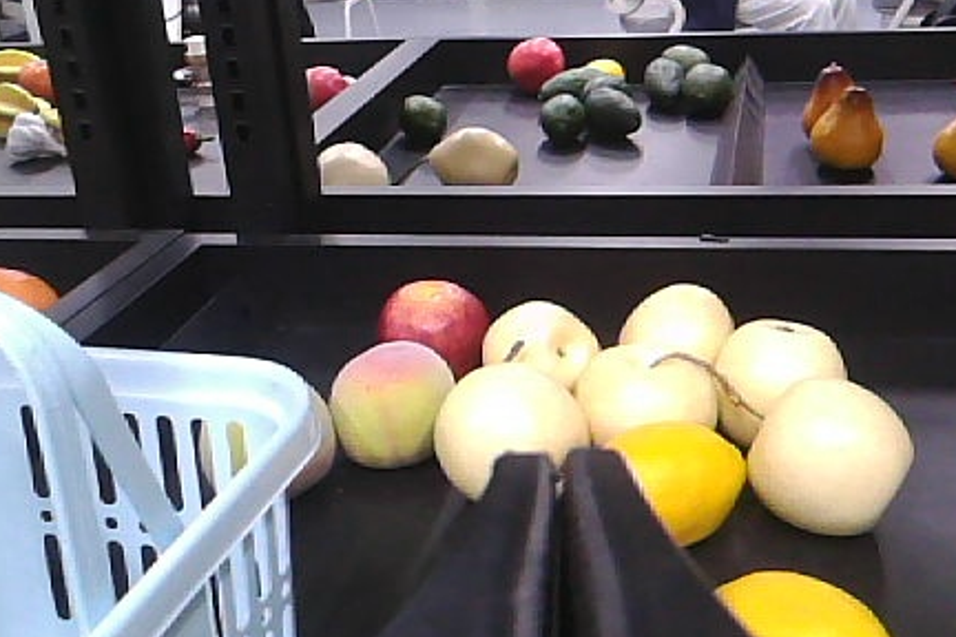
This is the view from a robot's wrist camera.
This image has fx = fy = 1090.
The side-to-side move that centers the gripper on the basket handle at (65, 390) is 129 mm left.
Along where the gripper points, the separation between its tips and the basket handle at (65, 390) is 163 mm.
